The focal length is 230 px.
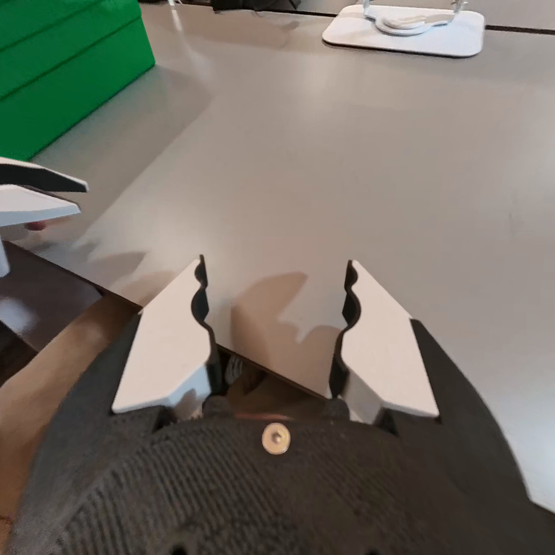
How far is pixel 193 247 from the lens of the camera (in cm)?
19.5

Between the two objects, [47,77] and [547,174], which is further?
[47,77]

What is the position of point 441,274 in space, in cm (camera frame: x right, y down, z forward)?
(12.0, -0.2, 17.1)

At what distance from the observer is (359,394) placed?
0.223ft

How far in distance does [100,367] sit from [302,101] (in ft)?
1.127

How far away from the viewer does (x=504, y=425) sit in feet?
0.414

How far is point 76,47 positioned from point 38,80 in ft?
0.199

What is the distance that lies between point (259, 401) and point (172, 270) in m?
0.117

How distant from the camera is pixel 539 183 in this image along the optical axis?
0.206 metres

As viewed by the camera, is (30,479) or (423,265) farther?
(423,265)

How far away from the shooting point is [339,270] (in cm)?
17.8

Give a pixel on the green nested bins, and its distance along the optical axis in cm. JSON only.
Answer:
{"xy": [60, 66], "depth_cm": 25.7}

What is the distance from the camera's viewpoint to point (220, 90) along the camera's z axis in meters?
0.316

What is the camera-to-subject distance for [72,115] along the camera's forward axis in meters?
0.285

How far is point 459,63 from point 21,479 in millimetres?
675

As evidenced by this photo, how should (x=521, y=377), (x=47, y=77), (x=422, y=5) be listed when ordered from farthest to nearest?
(x=422, y=5)
(x=47, y=77)
(x=521, y=377)

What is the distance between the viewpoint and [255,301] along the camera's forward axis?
169 mm

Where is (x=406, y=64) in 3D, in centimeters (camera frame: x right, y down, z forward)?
(17.8, -29.5, 32.2)
